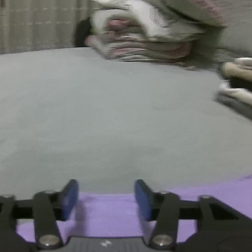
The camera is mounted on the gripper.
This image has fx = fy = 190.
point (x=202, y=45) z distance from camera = 95 centimetres
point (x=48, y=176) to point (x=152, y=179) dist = 12 centimetres
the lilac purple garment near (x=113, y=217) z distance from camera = 16 centimetres
